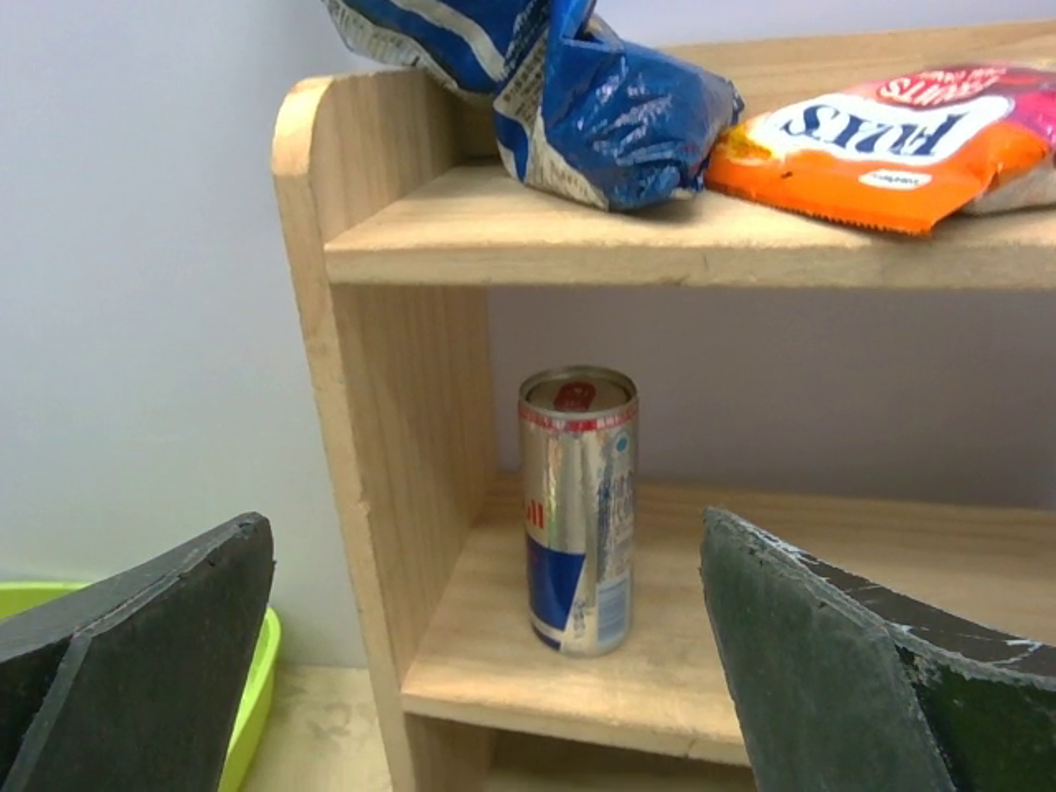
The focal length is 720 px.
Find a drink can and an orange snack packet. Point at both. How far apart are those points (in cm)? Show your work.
Drink can: pixel (578, 509), depth ≈ 30.9 cm
Orange snack packet: pixel (934, 141), depth ≈ 22.0 cm
Difference across the image ≈ 16.1 cm
Depth difference = 30.9 − 22.0 = 8.9 cm
Distance = √(difference across the image² + depth difference²) = √(16.1² + 8.9²) = 18.4 cm
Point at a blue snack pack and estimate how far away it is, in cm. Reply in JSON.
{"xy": [588, 83], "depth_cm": 24.3}
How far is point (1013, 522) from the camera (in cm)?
41.7
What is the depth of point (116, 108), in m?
0.447
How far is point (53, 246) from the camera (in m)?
0.496
